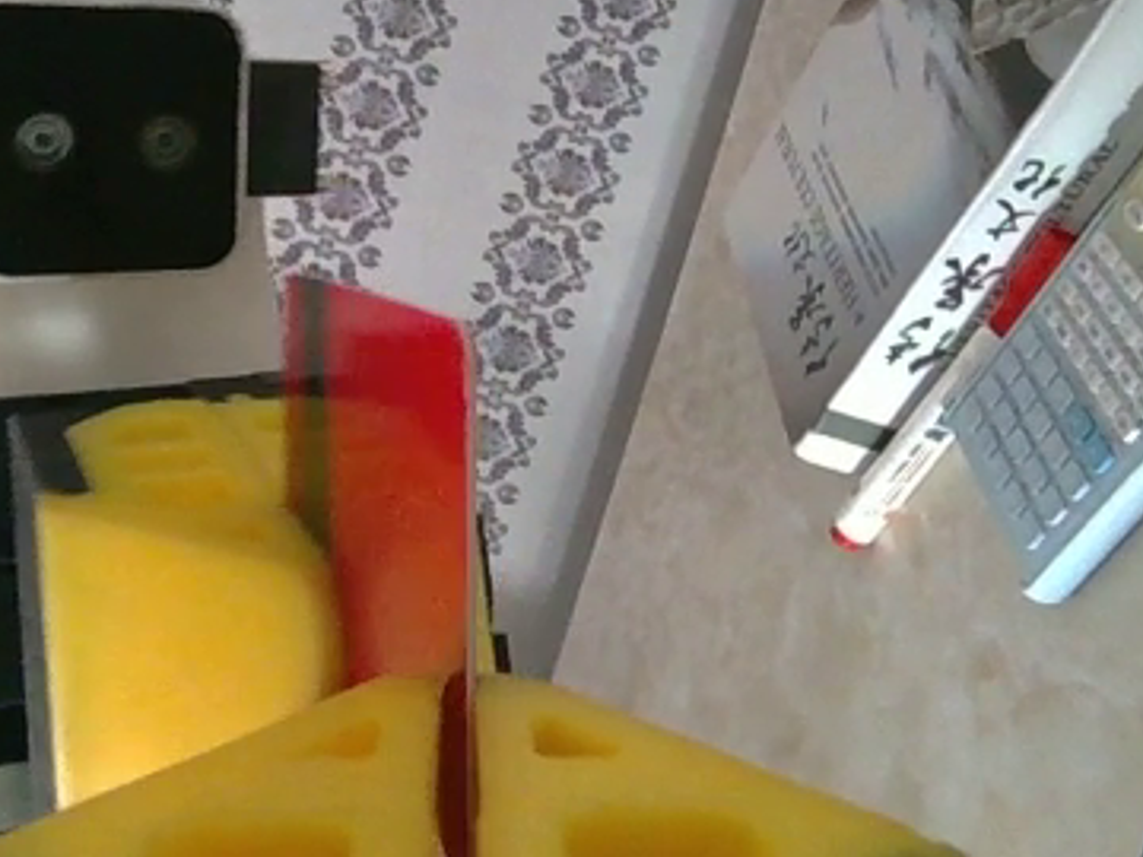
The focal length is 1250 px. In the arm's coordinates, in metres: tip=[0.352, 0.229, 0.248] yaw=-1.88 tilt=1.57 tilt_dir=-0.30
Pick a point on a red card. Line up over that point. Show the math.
Red card: at (392, 480)
Where the gripper would land: right of the image
Error right in the image ≈ 0.009 m, after correcting for the viewing angle (in raw pixels, the point is left of the landing spot)
Error up in the image ≈ 0.017 m
Image right, in the arm's axes = (cos(yaw), sin(yaw)) = (cos(-1.88), sin(-1.88)) = (-0.304, -0.953)
Image up, in the arm's axes = (-sin(yaw), cos(yaw)) = (0.953, -0.304)
Move = error right * image right + error up * image up = 0.009 * (-0.304, -0.953) + 0.017 * (0.953, -0.304) = (0.013, -0.014) m
Goal = tip + move = (0.352, 0.229) + (0.013, -0.014) = (0.365, 0.215) m
Distance to move = sqrt(0.013^2 + (-0.014)^2) = 0.019 m
Already lined up (within 0.02 m)? 0.019 < 0.02, so yes
